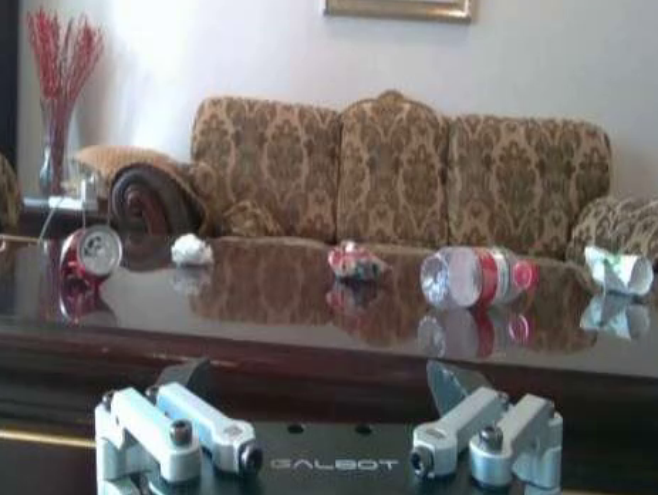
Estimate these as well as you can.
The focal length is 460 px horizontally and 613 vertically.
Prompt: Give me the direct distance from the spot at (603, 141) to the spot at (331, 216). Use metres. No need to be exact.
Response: The distance is about 1.33 metres.

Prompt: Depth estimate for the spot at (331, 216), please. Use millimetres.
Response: It's 2301 millimetres away.

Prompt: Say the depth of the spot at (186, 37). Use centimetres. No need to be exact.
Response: About 260 centimetres.

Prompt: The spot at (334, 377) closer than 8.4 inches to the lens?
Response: No

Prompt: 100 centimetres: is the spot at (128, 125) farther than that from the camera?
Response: Yes

